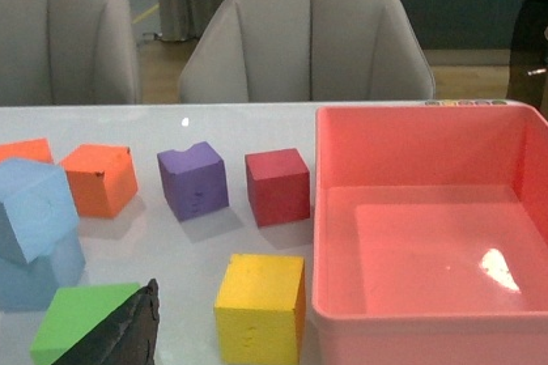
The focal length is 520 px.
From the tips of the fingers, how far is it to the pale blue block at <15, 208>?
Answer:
Estimated at 38.4 centimetres.
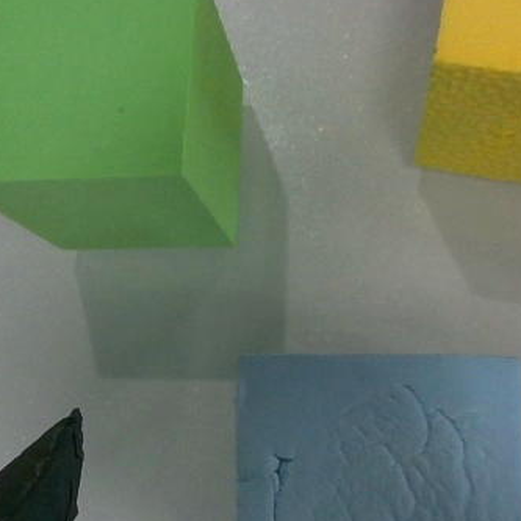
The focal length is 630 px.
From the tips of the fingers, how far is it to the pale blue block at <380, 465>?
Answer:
Estimated at 3.2 centimetres.
